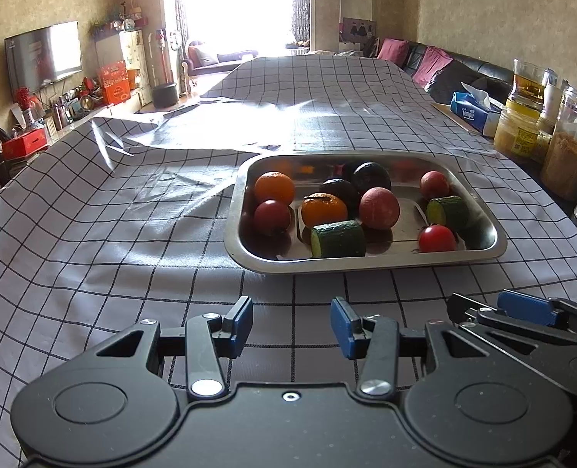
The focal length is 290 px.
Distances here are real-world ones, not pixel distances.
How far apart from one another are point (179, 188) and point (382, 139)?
0.30m

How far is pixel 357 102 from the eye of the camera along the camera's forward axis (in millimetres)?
591

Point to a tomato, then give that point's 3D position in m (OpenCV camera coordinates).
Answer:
(437, 238), at (0.124, 0.004, 0.218)

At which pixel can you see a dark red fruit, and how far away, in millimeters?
[272,216], 248 millimeters

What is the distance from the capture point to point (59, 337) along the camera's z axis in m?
0.17

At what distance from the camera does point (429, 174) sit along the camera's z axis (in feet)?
0.95

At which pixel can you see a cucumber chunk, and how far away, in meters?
(340, 239), 0.210 meters

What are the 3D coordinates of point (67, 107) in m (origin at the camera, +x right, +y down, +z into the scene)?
(-2.520, -1.448, 2.296)

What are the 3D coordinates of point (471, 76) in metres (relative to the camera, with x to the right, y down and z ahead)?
(0.631, -0.551, 0.737)

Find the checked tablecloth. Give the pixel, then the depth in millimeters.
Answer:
(136, 224), 284 millimeters

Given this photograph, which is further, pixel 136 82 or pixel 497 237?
pixel 136 82

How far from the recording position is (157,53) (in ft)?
10.68

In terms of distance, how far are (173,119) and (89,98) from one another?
10.533 ft

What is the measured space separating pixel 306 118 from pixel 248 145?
0.13 meters

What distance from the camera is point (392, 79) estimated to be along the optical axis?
694 millimetres

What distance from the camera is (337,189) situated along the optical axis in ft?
0.89

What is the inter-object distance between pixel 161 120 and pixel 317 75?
44.5 centimetres

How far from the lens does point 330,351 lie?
0.18m

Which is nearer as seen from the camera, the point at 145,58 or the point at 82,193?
the point at 82,193

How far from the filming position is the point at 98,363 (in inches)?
2.37

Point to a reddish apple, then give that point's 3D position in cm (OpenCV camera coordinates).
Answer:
[379, 208], at (8.1, -2.3, 24.7)

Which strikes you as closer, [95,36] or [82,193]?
[82,193]
